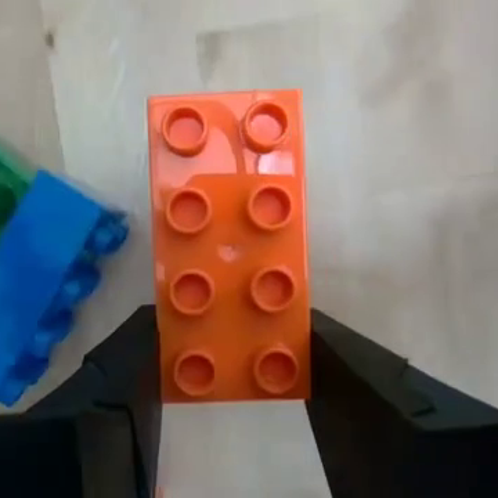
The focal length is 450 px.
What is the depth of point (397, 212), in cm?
13.5
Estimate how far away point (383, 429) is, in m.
0.072
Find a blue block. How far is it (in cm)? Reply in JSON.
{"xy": [40, 275], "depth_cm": 10.8}
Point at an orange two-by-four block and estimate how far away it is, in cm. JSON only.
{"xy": [227, 172], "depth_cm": 9.0}
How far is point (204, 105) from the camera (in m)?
0.090
